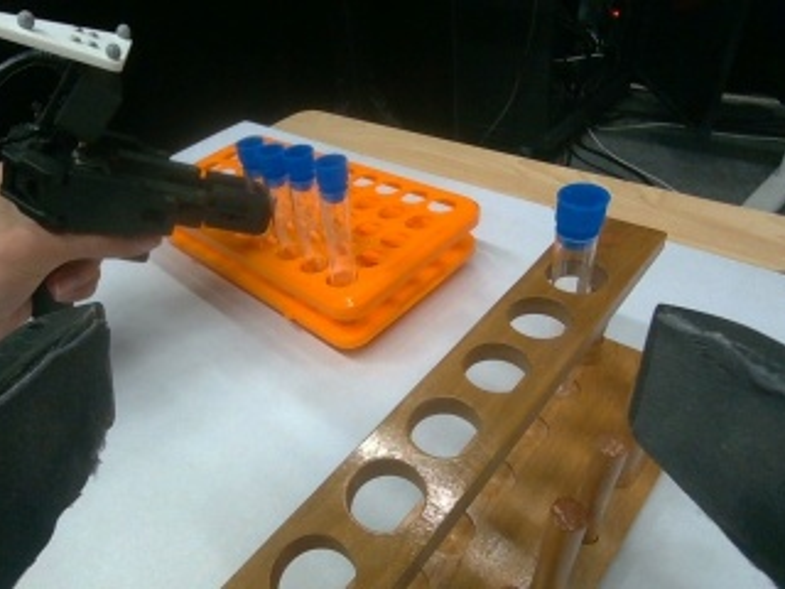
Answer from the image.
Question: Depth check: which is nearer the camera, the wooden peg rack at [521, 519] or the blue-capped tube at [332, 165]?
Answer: the wooden peg rack

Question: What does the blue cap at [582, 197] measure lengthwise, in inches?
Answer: roughly 0.8 inches

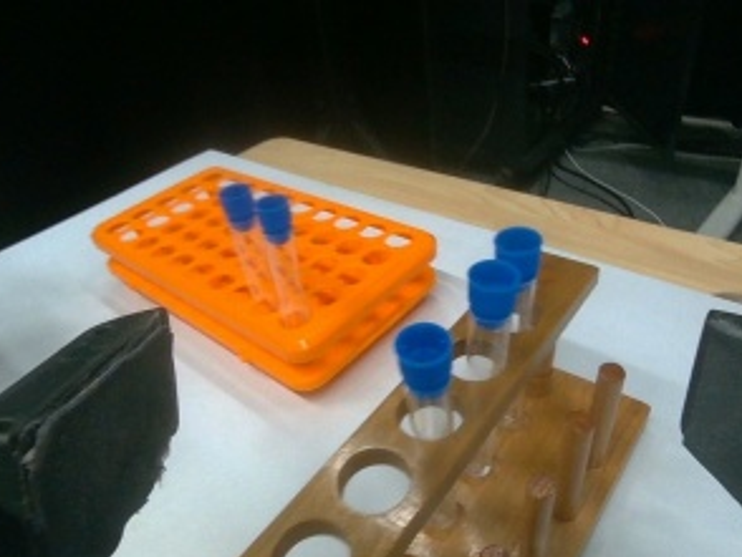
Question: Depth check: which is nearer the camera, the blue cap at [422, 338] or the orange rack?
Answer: the blue cap

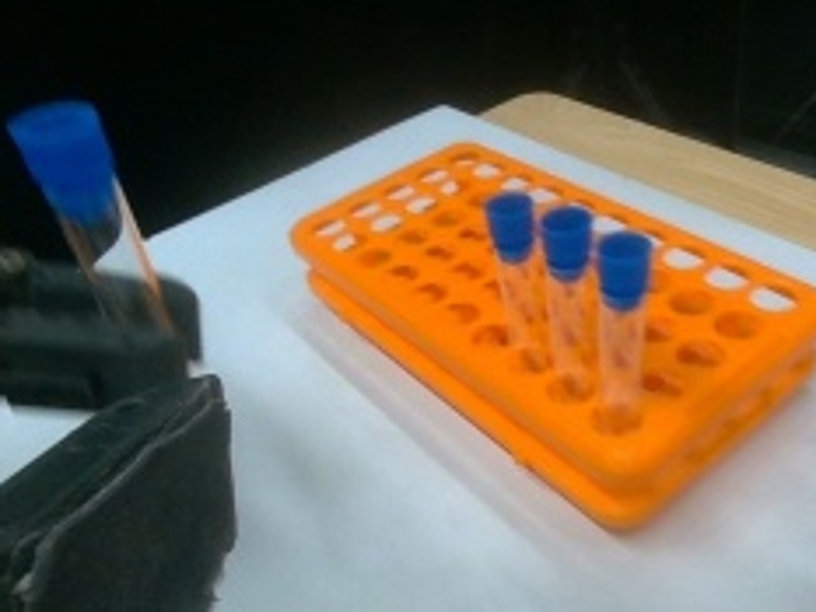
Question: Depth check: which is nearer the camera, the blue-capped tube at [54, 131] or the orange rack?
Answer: the blue-capped tube

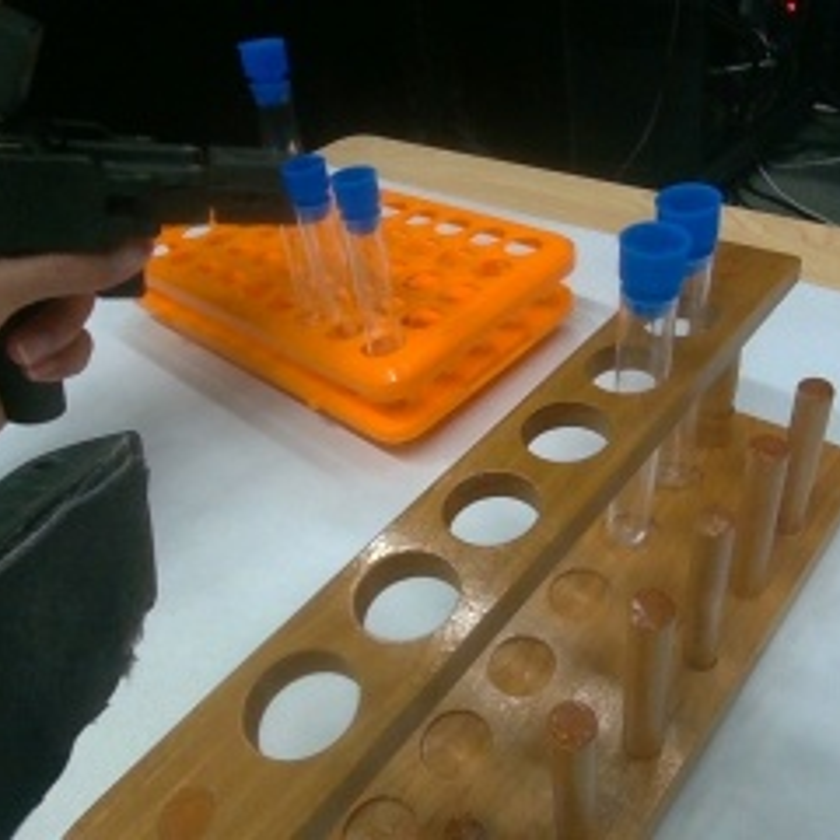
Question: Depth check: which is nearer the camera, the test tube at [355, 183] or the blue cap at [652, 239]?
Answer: the blue cap

